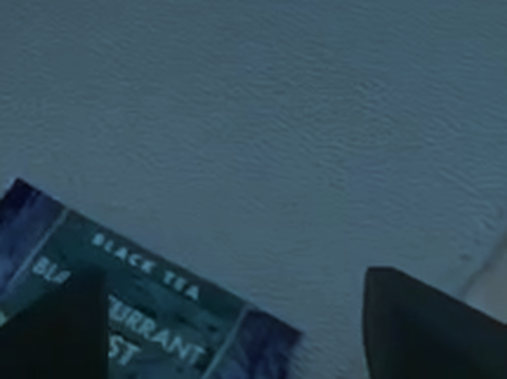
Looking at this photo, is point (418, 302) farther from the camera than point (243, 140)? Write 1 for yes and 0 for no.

0

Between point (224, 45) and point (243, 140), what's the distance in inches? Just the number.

1.0

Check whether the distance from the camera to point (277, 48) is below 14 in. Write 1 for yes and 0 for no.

1

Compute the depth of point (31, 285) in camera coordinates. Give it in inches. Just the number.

5.4

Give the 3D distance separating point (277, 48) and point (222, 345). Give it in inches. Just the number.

2.7

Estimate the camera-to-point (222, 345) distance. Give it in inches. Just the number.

5.2

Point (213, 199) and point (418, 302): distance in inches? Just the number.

2.6

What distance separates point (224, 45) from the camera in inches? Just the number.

6.7

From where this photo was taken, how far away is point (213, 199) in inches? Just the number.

6.0

